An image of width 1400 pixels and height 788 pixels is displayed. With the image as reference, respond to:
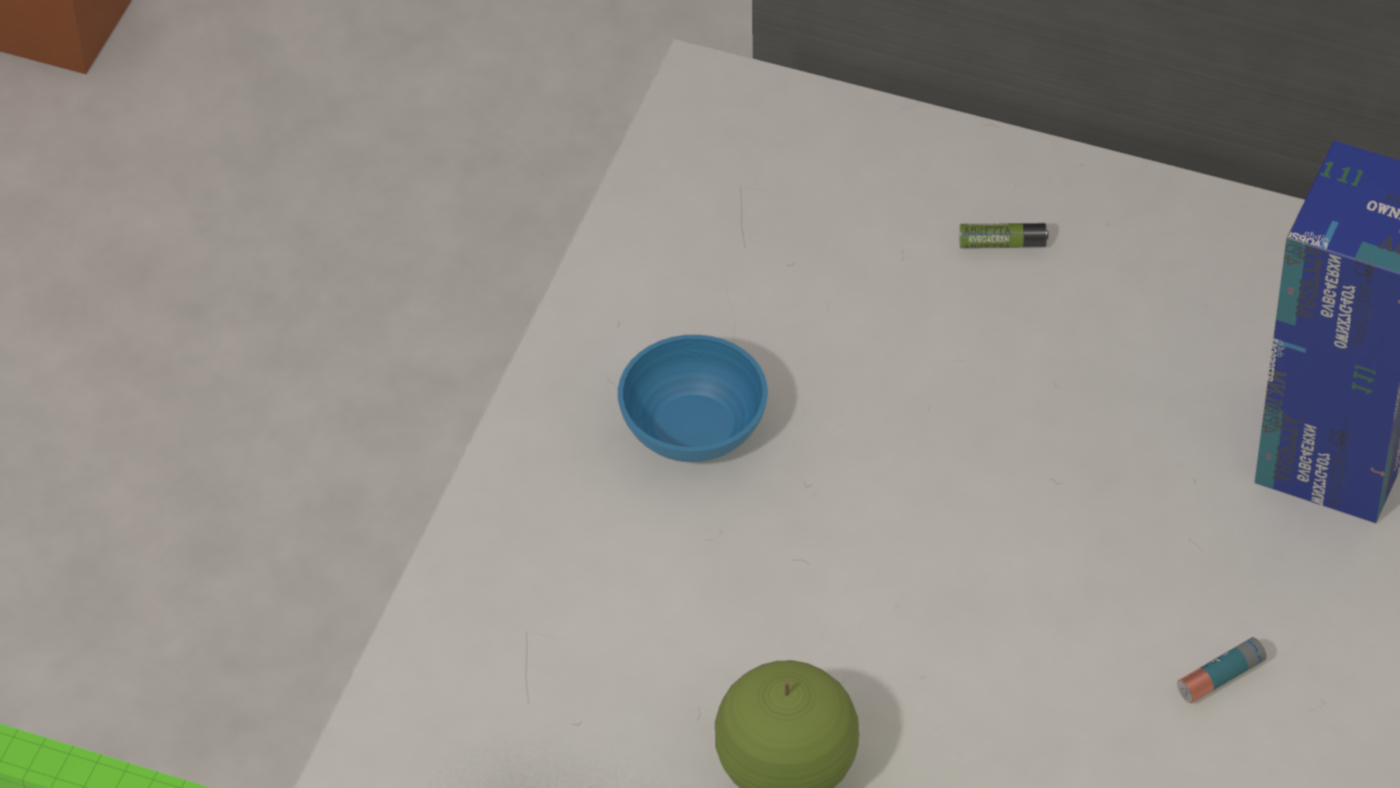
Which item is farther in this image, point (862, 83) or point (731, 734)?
point (862, 83)

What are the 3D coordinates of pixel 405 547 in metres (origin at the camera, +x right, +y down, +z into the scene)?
(-0.227, 0.118, 3.420)

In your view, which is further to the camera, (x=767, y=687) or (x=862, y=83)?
(x=862, y=83)

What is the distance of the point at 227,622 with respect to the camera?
337.8cm

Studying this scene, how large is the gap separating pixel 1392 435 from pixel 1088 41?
50.1 cm

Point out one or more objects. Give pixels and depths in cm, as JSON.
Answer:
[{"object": "bowl", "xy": [692, 397], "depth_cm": 250.1}]

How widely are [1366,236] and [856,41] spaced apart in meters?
0.648

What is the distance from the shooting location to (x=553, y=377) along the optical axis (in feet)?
8.259

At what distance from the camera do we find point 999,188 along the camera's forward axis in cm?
260.2

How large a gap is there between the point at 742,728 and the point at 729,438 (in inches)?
8.45

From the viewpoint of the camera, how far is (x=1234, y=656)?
7.776 feet

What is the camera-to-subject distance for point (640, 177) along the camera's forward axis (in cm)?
261.2

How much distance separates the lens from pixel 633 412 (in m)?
2.479

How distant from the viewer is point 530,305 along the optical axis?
11.717 ft

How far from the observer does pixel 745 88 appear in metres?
2.655

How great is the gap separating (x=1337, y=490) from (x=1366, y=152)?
205 mm

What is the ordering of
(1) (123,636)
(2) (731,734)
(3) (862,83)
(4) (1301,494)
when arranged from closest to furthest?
(2) (731,734)
(4) (1301,494)
(3) (862,83)
(1) (123,636)

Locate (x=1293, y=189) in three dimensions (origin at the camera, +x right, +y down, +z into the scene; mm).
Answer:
(379, -131, 2841)
